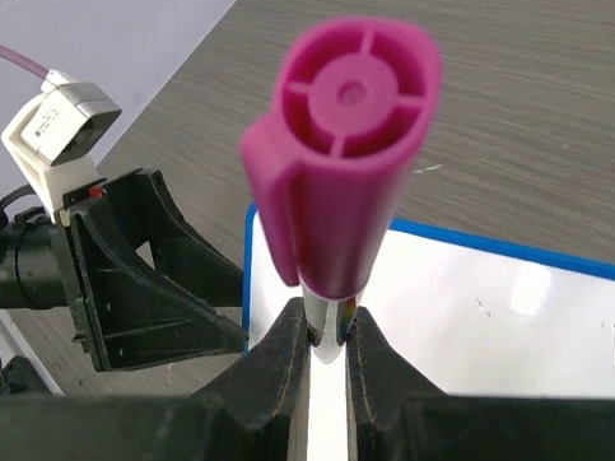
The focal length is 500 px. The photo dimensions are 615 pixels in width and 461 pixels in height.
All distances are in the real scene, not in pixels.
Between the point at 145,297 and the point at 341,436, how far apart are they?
141 millimetres

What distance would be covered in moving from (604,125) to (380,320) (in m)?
0.265

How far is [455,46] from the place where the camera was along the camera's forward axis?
1.622 feet

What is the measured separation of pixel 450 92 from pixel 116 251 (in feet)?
1.115

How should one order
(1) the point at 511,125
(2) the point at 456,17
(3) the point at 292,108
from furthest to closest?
(2) the point at 456,17, (1) the point at 511,125, (3) the point at 292,108

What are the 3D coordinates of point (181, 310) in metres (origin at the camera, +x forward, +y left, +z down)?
(0.283, 0.071, 0.045)

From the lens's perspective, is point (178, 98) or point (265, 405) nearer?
point (265, 405)

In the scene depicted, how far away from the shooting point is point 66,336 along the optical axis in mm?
543

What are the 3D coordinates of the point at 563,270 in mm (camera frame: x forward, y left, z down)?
(204, -109, 17)

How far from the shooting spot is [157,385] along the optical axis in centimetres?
45.7

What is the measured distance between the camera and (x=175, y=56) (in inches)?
29.09

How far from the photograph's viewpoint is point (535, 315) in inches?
8.39

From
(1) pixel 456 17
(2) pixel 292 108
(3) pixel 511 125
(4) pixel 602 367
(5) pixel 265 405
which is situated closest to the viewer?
(2) pixel 292 108

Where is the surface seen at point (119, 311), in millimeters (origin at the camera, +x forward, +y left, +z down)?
(283, 105, 45)

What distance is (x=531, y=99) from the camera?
1.394 feet

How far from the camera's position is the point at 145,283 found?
0.900 ft

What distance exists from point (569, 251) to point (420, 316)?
169 millimetres

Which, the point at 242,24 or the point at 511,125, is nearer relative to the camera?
the point at 511,125

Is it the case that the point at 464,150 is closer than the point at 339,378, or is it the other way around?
the point at 339,378

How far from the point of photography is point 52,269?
0.297m

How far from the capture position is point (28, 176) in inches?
11.07

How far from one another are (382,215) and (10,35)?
0.683 m

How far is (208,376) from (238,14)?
49.5 centimetres
